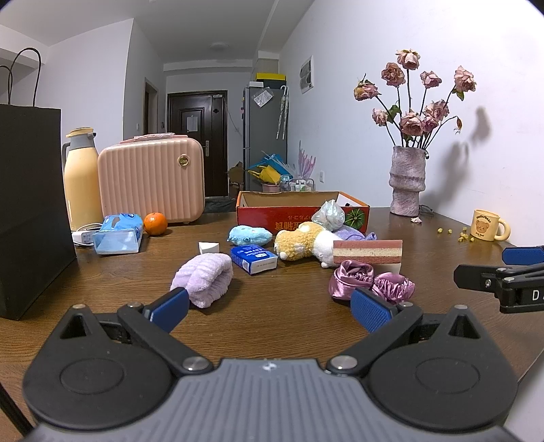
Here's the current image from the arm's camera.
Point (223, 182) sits 496.8 centimetres from the camera.
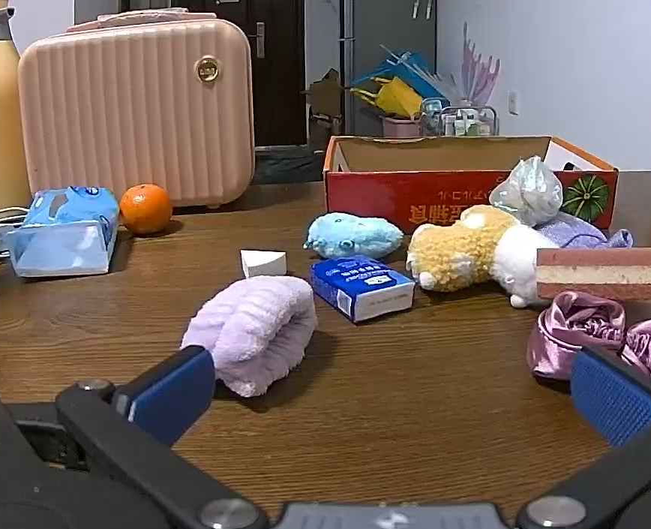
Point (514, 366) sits 35.5 centimetres from the camera.
